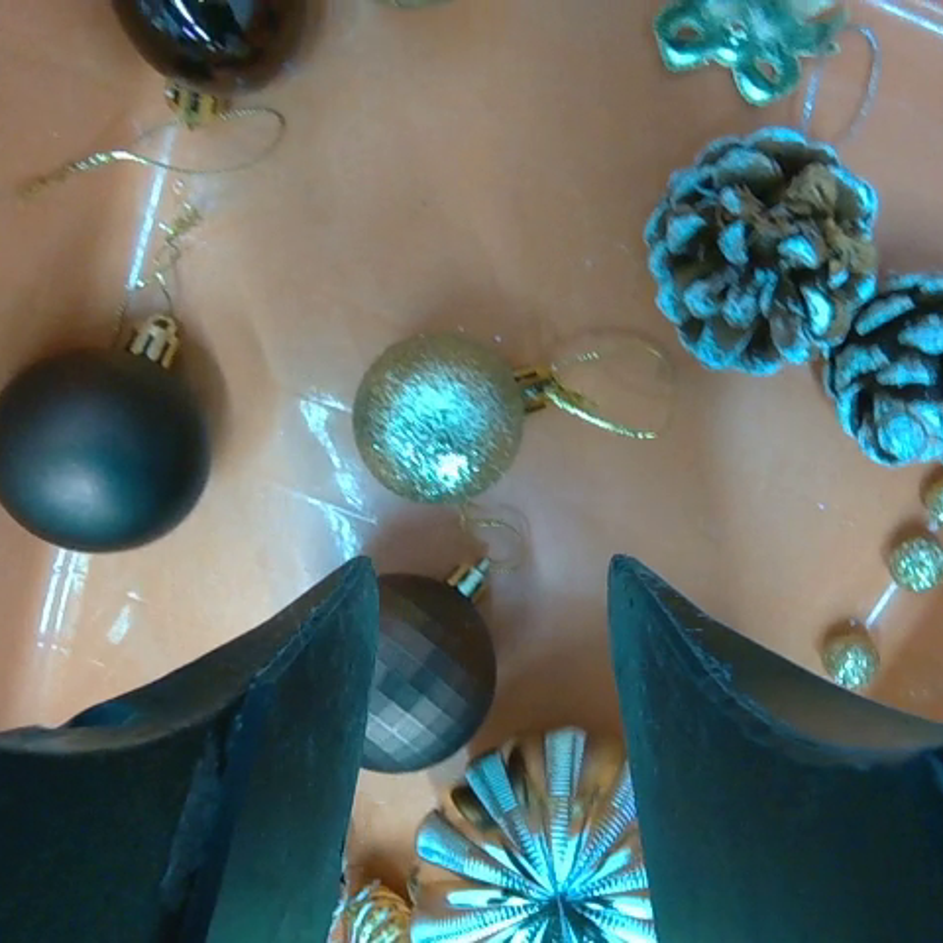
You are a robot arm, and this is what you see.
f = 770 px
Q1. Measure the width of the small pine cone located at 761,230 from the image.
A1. 0.040 m, roughly.

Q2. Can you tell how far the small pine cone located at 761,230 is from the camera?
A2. I'd say 0.137 m.

